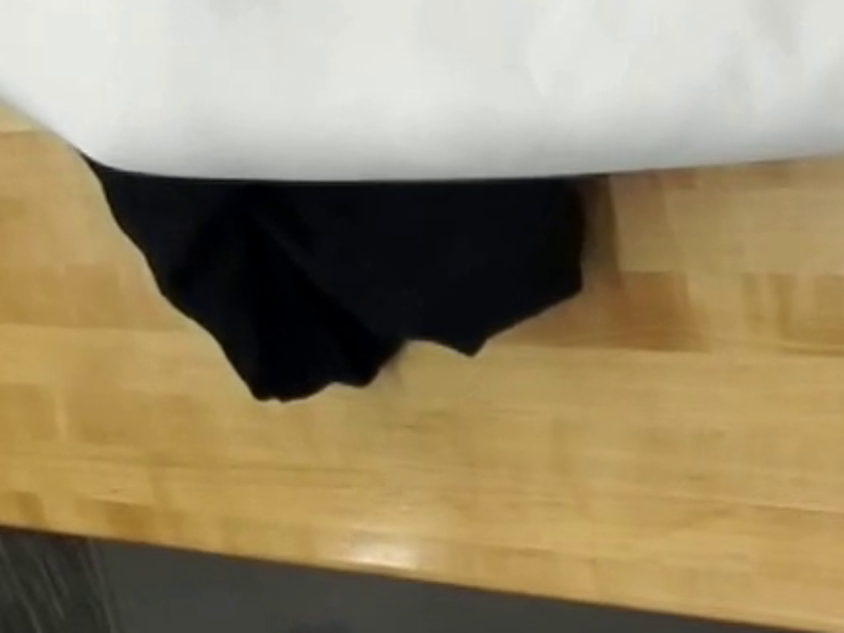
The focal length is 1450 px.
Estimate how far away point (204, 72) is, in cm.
39.5
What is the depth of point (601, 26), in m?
0.369
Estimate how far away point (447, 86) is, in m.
0.383
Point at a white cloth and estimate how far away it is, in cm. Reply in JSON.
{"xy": [605, 0], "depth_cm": 36.8}
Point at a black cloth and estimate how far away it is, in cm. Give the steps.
Pixel: (366, 281)
Edges: (154, 279), (574, 296)
Apparent span = √((574 − 154)² + (296 − 279)²) = 420 px
Real span ≈ 13.5 cm
Depth = focal length × real span ÷ apparent span = 1450 × 13.5 ÷ 420 = 46.6 cm
